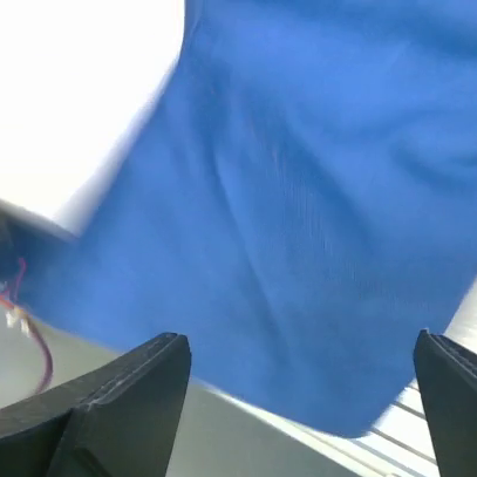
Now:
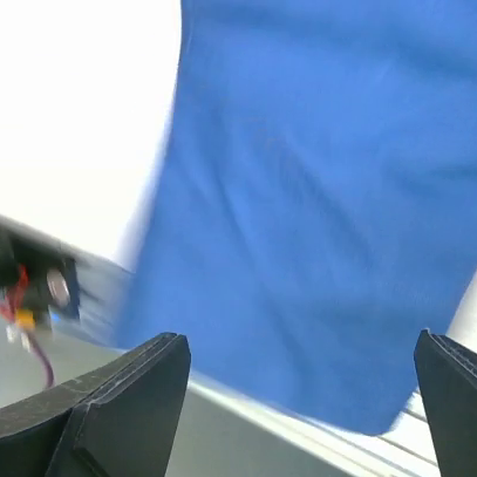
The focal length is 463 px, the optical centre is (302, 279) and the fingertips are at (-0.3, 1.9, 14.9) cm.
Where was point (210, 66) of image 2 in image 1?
[212, 46]
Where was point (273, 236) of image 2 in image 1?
[269, 223]
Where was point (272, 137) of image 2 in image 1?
[273, 120]
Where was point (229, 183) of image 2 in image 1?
[224, 165]
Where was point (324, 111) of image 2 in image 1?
[328, 94]
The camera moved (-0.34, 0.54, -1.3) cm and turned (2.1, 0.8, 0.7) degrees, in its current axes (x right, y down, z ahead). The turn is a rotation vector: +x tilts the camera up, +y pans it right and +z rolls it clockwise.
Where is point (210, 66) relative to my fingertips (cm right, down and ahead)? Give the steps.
In image 1: (212, 46)
Lens distortion: small
Corrected for the turn = (212, 46) rotated by (-2.1, -0.8, -0.7) degrees = (204, 67)
Disparity in x = 204 - 210 = -6 px, too small to triangulate
Depth ≈ 27.4 cm
Right of the camera = (x - centre x) × depth / focal length = (210 - 302) × 27.4 / 463 = -5.4 cm
Down from the camera = (y - centre y) × depth / focal length = (66 - 279) × 27.4 / 463 = -12.6 cm
From the fingertips = (right, down, depth) - fingertips = (-5.4, -12.6, 27.4) - (-0.3, 1.9, 14.9) = (-5.1, -14.5, 12.5) cm
If I closed now, would that point be between the fingertips? no
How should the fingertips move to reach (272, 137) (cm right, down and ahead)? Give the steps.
In image 1: (273, 120)
Lens distortion: small
Corrected for the turn = (273, 120) rotated by (-2.1, -0.8, -0.7) degrees = (265, 139)
Disparity in x = 265 - 272 = -7 px, too small to triangulate
Depth ≈ 26.7 cm
Right of the camera = (x - centre x) × depth / focal length = (272 - 302) × 26.7 / 463 = -1.7 cm
Down from the camera = (y - centre y) × depth / focal length = (137 - 279) × 26.7 / 463 = -8.2 cm
From the fingertips = (right, down, depth) - fingertips = (-1.7, -8.2, 26.7) - (-0.3, 1.9, 14.9) = (-1.4, -10.1, 11.8) cm
If I closed now, would that point be between the fingertips? no
